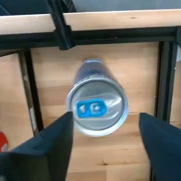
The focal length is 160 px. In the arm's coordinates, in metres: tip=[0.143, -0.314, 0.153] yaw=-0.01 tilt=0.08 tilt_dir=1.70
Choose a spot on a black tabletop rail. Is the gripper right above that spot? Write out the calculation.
Black tabletop rail: pixel (165, 85)
Where the gripper would land: (108, 104)
Offset right in the image ~ 0.097 m
Offset up in the image ~ -0.014 m, after correcting for the viewing angle (in raw pixels, the point is above the landing spot)
Image right, in the arm's axes = (cos(yaw), sin(yaw)) = (cos(-0.01), sin(-0.01)) = (1.000, -0.010)
Image up, in the arm's axes = (-sin(yaw), cos(yaw)) = (0.010, 1.000)
Move = offset right * image right + offset up * image up = 0.097 * (1.000, -0.010) + (-0.014) * (0.010, 1.000) = (0.097, -0.015) m
Goal = tip + move = (0.143, -0.314) + (0.097, -0.015) = (0.240, -0.329) m
Length of the move = sqrt(0.097**2 + (-0.015)**2) = 0.098 m
Lined up (within 0.02 m)? 0.098 >= 0.02, so no
